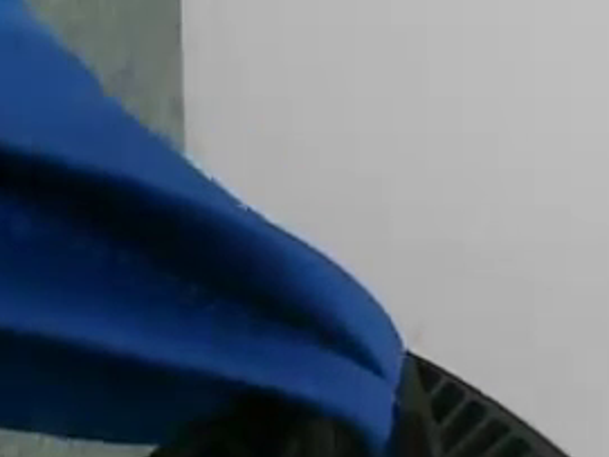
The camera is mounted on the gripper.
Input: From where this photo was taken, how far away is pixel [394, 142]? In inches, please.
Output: 18.9 in.
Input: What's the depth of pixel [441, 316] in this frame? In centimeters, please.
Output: 48.9 cm.
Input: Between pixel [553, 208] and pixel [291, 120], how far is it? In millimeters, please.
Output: 134 mm.
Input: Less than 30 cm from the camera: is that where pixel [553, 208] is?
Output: No.
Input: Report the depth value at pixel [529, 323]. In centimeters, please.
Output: 47.3 cm.
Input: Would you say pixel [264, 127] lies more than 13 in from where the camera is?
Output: Yes.
